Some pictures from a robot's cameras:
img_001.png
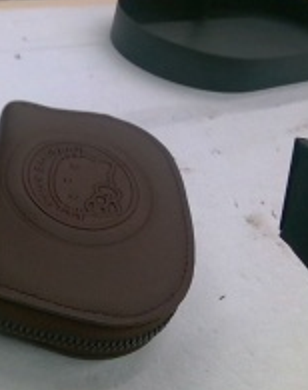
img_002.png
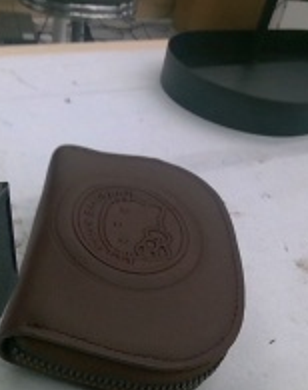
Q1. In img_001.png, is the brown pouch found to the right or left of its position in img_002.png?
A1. Left.

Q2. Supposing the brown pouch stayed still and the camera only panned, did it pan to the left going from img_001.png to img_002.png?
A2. Yes.

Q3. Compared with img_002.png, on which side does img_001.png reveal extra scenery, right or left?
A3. Right.

